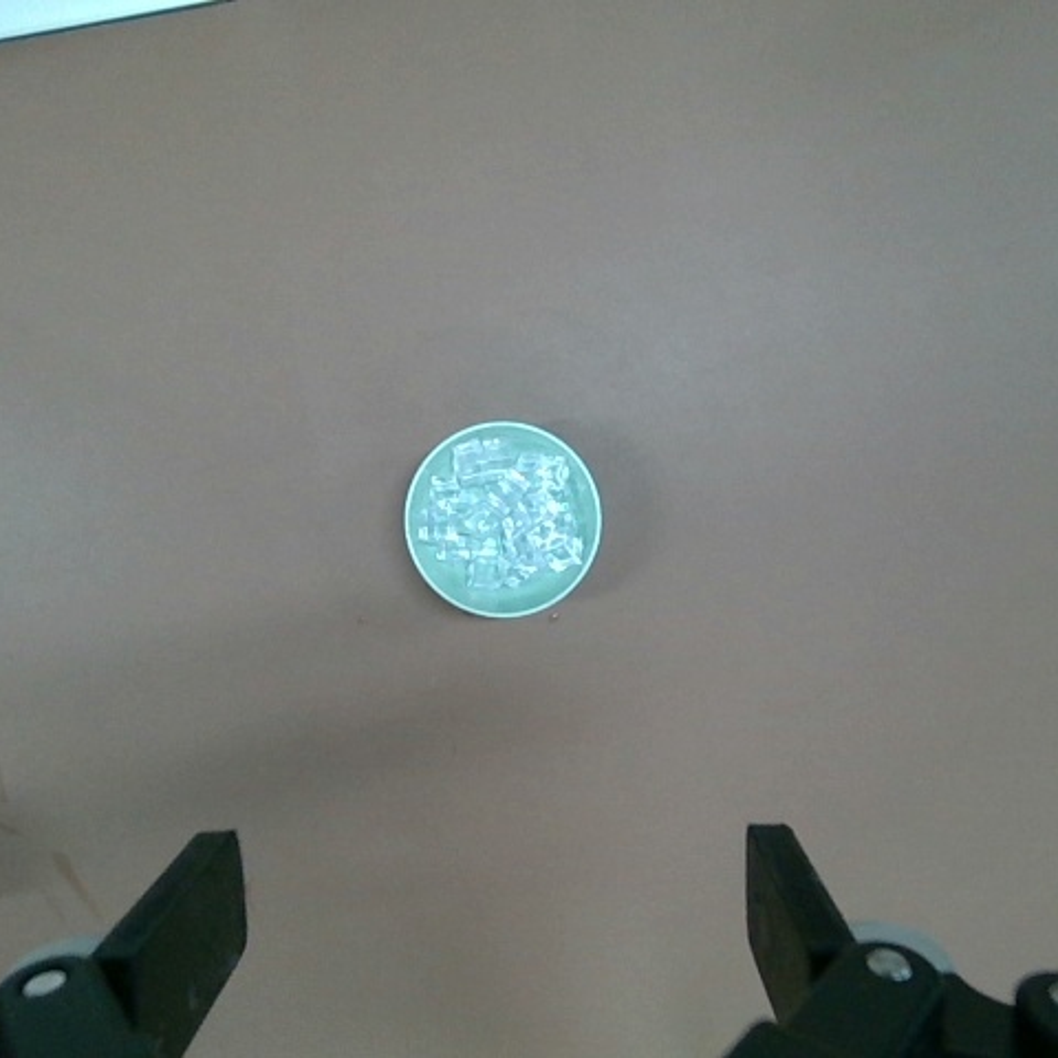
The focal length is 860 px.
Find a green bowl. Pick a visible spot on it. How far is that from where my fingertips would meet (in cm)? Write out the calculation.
Where the fingertips would meet: pixel (495, 843), depth ≈ 16.4 cm
Green bowl: pixel (534, 596), depth ≈ 60.7 cm
Forward = object depth − fingertip depth = 60.7 − 16.4 = 44.3 cm
Right of the fingertips ≈ -0.1 cm
Down from the fingertips ≈ -1.5 cm
Total distance = √(forward² + right² + down²) = √(44.3² + (-0.1)² + (-1.5)²) = 44.3 cm
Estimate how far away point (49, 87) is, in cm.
60.4
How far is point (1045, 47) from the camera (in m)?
0.617
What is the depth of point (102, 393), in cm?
62.3
